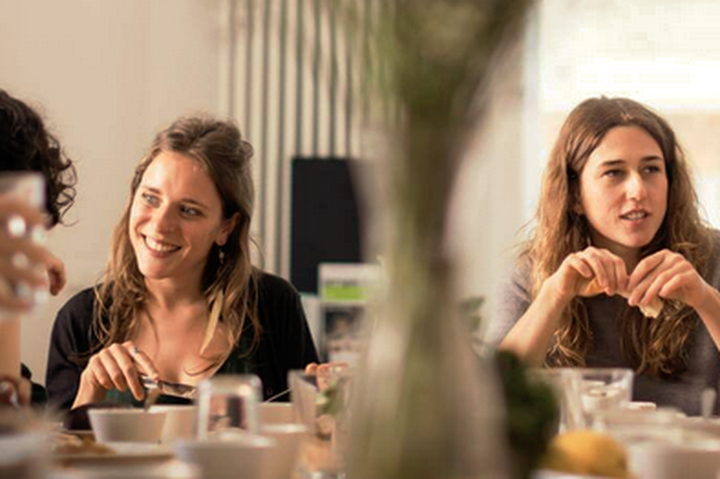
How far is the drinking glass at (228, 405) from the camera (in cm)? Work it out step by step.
Edge pixels: (197, 400), (260, 400)
True size: about 7.3 cm
Apparent size = 260 - 197 = 63 px
Focal length: about 1440 px
Depth = focal length * true size / apparent size = 1440 * 7.3 / 63 = 166.9 cm
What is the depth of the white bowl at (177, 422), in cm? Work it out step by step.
Edge pixels: (151, 410), (196, 410)
True size: about 6.3 cm
Apparent size = 196 - 151 = 45 px
Depth = focal length * true size / apparent size = 1440 * 6.3 / 45 = 201.6 cm
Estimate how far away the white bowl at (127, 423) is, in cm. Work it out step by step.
Edge pixels: (90, 425), (164, 425)
True size: about 9.8 cm
Apparent size = 164 - 90 = 74 px
Depth = focal length * true size / apparent size = 1440 * 9.8 / 74 = 190.7 cm
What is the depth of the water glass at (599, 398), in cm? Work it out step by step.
Edge pixels: (556, 378), (633, 378)
True size: about 10.2 cm
Apparent size = 633 - 556 = 77 px
Depth = focal length * true size / apparent size = 1440 * 10.2 / 77 = 190.8 cm
